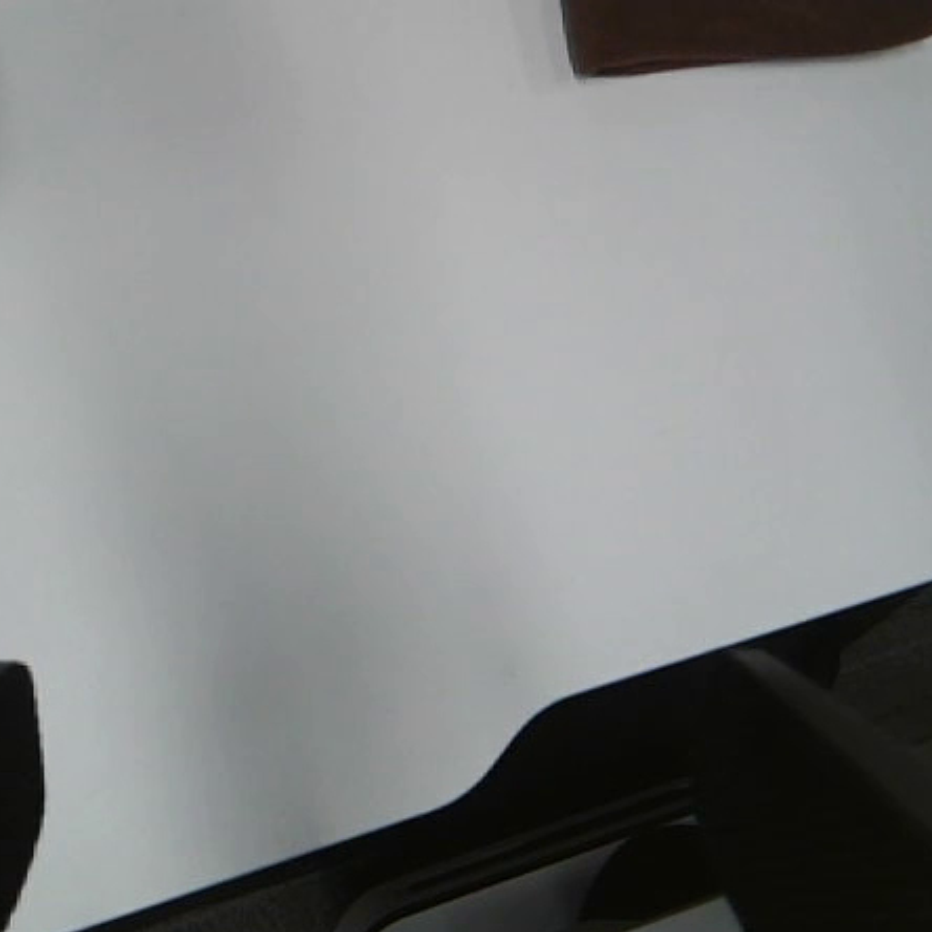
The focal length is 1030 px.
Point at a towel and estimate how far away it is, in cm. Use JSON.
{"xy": [748, 32], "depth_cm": 47.5}
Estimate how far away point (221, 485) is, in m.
0.418
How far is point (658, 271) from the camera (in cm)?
45.5
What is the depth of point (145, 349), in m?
0.425
